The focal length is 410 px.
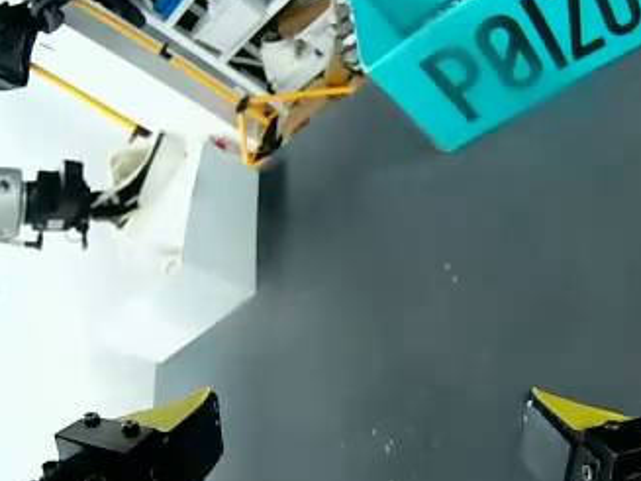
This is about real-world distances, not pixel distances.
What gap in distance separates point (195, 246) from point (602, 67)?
0.597 metres

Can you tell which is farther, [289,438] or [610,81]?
[289,438]

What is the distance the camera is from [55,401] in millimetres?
1257

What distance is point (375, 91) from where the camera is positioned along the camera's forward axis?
25.59 inches

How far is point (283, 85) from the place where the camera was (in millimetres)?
2618

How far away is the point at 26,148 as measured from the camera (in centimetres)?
159.2

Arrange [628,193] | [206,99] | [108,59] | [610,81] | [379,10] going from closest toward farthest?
1. [628,193]
2. [610,81]
3. [379,10]
4. [108,59]
5. [206,99]

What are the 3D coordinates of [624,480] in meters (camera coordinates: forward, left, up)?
(0.053, -0.056, -0.046)

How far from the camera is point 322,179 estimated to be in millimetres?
652

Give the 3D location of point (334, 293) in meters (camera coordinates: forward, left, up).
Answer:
(0.523, -0.017, -0.067)

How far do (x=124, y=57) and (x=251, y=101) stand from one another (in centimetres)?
83.0

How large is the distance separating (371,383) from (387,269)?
0.131m

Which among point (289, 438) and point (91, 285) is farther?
point (91, 285)

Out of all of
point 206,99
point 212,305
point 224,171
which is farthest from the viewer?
point 206,99

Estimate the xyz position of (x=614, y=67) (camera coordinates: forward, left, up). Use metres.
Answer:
(0.336, -0.309, 0.193)

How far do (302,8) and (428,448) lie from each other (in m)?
2.590

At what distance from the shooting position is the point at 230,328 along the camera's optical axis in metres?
0.677

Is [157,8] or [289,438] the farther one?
[157,8]

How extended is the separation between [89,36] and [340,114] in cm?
209.3

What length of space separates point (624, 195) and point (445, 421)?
262mm

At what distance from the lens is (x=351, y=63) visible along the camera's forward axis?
1949mm

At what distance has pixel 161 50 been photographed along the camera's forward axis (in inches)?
75.69

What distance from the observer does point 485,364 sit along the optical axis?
33.5 centimetres
